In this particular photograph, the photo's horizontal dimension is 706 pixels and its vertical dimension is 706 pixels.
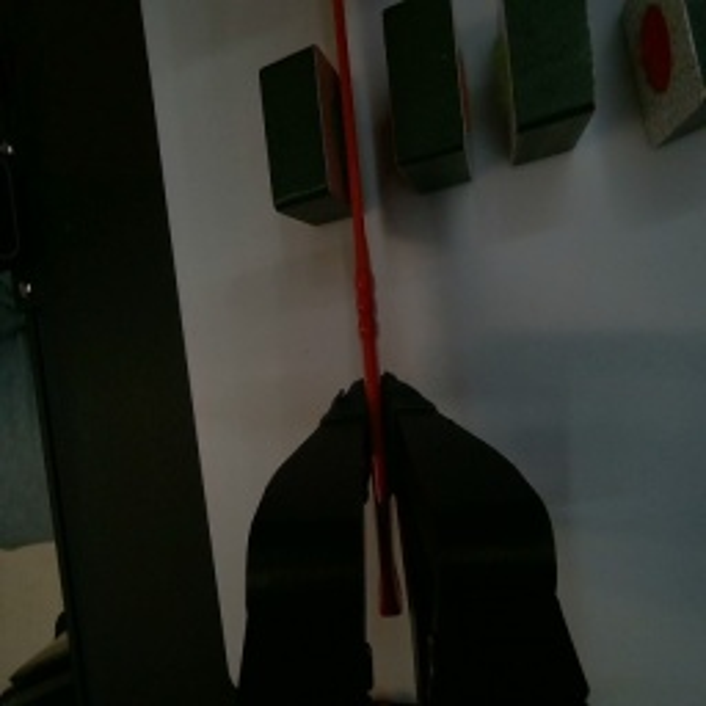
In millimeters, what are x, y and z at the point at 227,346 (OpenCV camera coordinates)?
(-59, -3, 197)

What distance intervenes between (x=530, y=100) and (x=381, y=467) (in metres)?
0.086

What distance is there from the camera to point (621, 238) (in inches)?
5.64

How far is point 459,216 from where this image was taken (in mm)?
160

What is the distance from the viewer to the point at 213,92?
7.52 inches

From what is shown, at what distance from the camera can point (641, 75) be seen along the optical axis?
0.441 ft

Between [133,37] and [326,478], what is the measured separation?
0.203 metres

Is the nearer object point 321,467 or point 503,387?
point 321,467

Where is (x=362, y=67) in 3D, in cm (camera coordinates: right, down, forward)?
(0.3, -8.4, 16.8)

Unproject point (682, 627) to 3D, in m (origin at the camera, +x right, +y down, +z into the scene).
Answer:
(0.111, 0.069, 0.145)

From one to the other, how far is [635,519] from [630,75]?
111mm

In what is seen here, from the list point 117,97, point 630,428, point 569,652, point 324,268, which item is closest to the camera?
point 569,652

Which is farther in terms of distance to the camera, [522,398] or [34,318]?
[34,318]

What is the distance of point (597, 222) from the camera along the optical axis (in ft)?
0.476

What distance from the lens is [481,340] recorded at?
0.526ft

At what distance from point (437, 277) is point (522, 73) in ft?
0.199

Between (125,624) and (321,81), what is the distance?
228 mm

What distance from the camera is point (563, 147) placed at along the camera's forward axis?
14.1cm

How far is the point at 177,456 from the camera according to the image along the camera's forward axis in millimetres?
209

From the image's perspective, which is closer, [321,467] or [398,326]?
[321,467]

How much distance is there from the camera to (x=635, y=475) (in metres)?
0.146

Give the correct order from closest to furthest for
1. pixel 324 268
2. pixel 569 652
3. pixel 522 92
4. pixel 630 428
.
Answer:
pixel 569 652 → pixel 522 92 → pixel 630 428 → pixel 324 268

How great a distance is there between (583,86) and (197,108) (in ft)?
0.519
